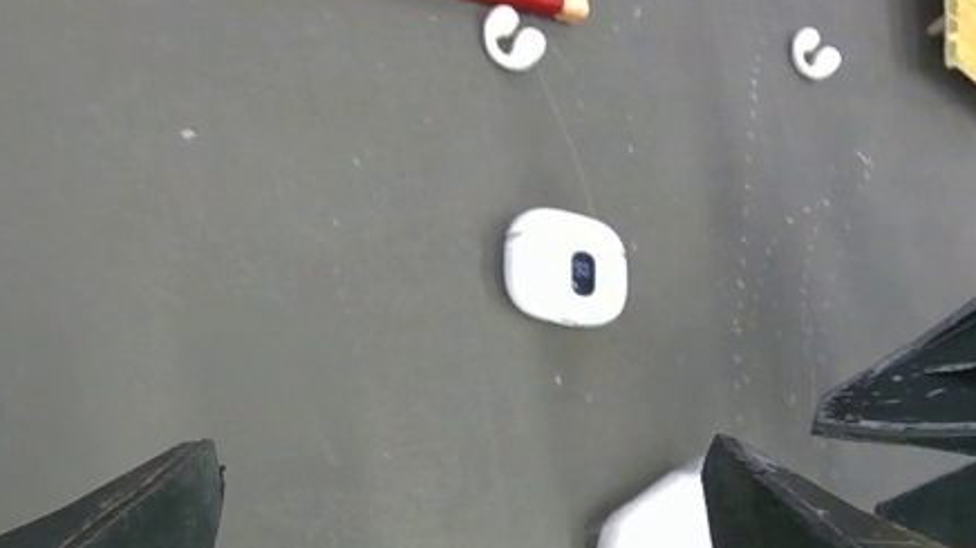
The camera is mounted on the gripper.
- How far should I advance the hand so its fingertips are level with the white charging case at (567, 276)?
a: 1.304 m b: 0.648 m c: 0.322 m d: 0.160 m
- d: 0.160 m
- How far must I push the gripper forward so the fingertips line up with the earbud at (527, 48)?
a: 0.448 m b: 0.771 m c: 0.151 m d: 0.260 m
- d: 0.260 m
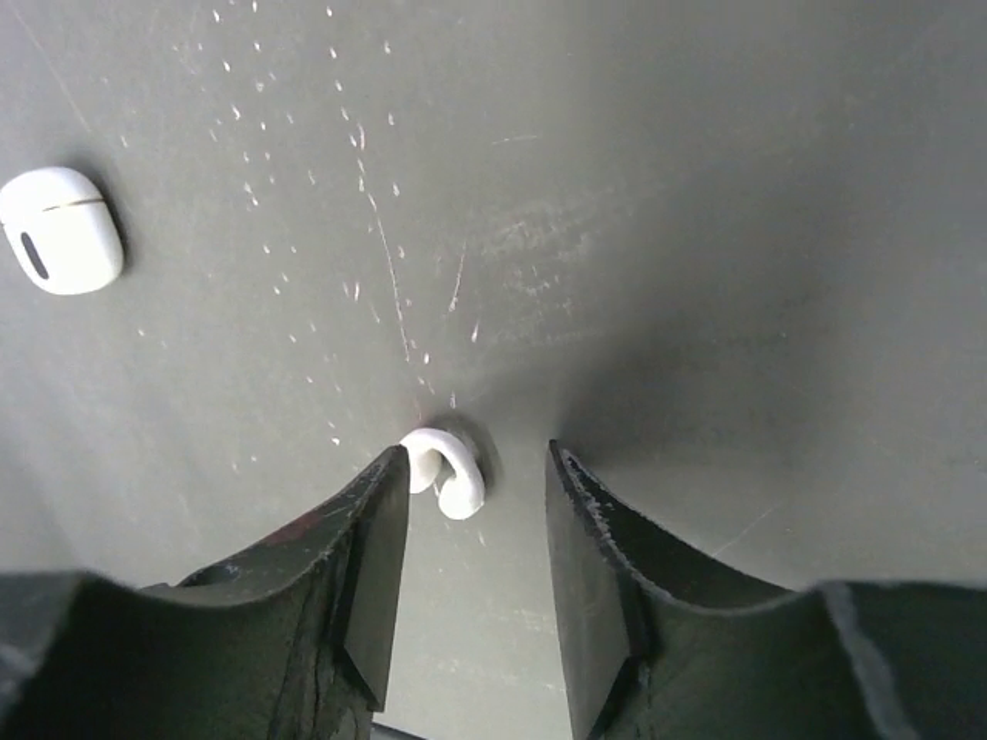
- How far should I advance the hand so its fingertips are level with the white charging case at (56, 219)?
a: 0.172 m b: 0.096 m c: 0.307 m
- b: 0.096 m
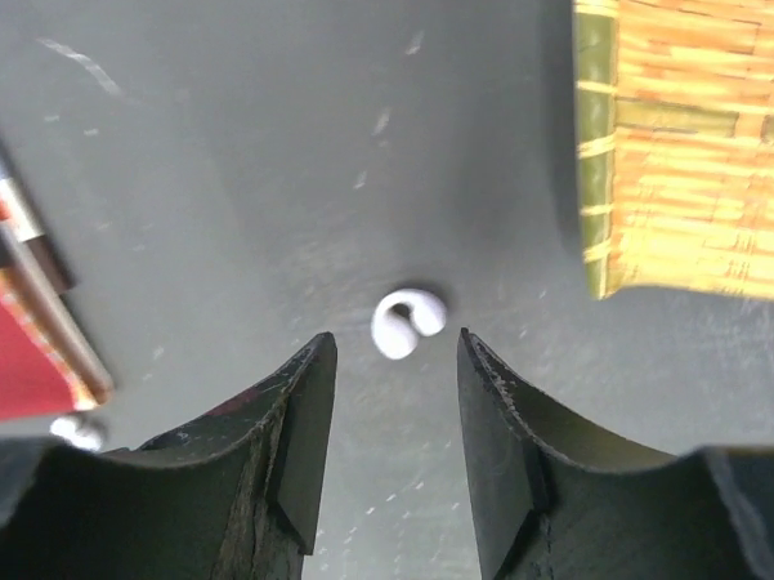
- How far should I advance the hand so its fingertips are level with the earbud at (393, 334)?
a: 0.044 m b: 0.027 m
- b: 0.027 m
